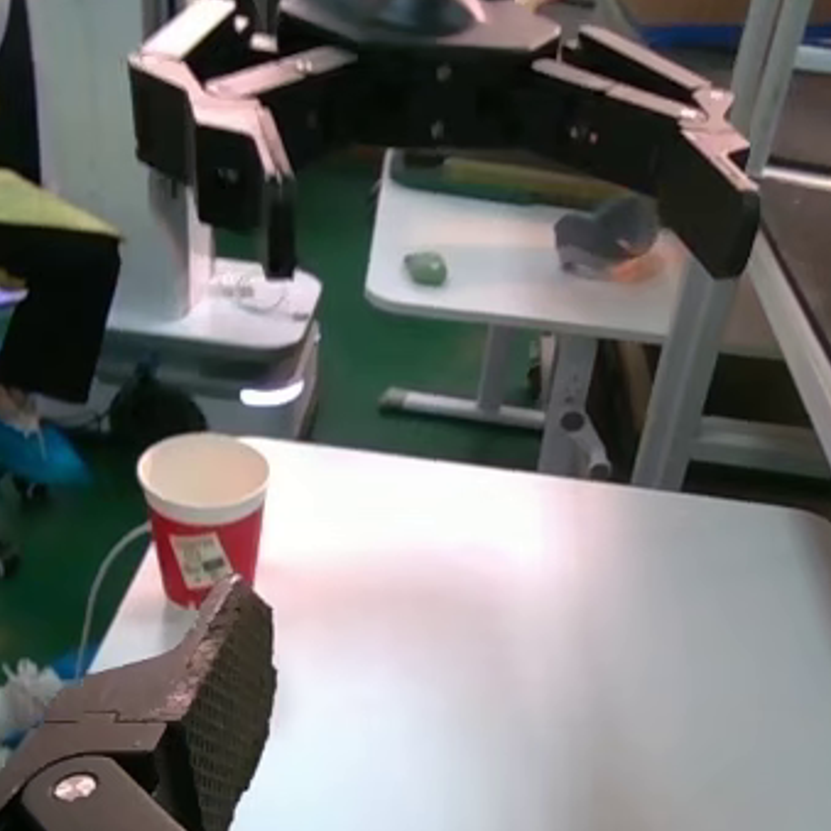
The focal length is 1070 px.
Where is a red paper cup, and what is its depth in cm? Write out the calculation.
Pixel: (202, 513)
Endpoints: (151, 530), (263, 504)
Size in the image = sqrt((263 - 151)^2 + (530 - 504)^2) = 115 px
True size ≈ 7.7 cm
Distance from the camera = focal length * true size / size in the image = 1070 * 7.7 / 115 = 71.6 cm
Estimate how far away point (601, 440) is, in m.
1.503
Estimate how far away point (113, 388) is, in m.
2.221
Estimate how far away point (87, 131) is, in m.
1.963
